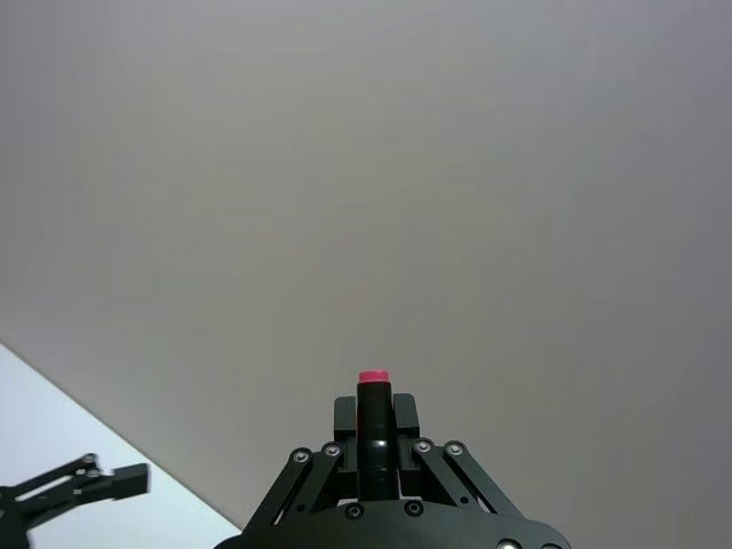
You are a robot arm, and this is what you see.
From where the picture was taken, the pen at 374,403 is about fifteen centimetres away.
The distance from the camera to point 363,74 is thirty-one centimetres.
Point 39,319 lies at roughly sixty-three centimetres from the camera.
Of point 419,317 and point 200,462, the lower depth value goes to point 419,317.
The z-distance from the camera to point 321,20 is thirty-three centimetres.
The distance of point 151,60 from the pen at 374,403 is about forty-four centimetres.
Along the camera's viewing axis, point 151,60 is forty-four centimetres out.
